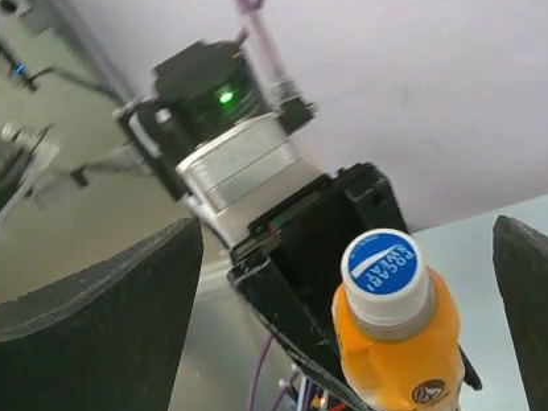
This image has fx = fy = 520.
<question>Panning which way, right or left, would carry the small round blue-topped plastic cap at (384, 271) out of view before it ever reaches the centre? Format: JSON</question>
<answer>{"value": "left"}</answer>
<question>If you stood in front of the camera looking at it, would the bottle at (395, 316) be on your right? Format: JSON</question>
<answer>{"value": "no"}</answer>
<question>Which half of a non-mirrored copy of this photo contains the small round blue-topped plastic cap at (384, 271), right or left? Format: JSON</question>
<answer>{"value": "right"}</answer>
